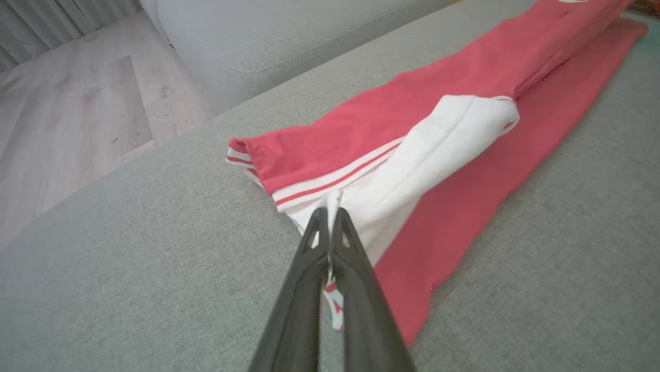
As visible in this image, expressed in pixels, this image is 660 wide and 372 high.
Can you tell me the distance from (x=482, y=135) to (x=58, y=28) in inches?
141.62

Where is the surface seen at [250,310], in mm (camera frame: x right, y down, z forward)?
(-46, 66, 145)

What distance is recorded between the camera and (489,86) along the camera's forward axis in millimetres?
197

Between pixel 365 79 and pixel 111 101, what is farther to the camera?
pixel 111 101

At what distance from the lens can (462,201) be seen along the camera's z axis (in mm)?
159

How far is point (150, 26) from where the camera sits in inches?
76.82

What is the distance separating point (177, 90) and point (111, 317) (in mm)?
1279

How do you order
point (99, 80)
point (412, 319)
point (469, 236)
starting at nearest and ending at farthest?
point (412, 319) → point (469, 236) → point (99, 80)

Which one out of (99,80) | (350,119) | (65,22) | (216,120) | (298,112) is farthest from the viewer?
(65,22)

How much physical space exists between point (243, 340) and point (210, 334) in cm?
2.1

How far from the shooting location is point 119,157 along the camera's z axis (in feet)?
3.00

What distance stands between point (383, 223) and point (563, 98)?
0.20 meters

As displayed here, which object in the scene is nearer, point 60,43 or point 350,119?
point 350,119

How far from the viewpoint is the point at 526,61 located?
0.20 meters

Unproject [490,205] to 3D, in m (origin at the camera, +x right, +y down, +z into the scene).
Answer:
(0.100, 0.005, 0.155)

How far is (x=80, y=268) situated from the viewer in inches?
7.55

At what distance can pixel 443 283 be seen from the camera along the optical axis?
140mm

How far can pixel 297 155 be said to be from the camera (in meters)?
0.18

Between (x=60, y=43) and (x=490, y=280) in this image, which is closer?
(x=490, y=280)

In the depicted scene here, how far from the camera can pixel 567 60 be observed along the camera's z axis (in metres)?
0.22

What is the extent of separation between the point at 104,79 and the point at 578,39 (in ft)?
6.69

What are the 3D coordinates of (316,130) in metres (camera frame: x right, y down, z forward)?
(-0.010, -0.050, 0.188)

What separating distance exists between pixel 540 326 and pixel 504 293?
0.071 feet
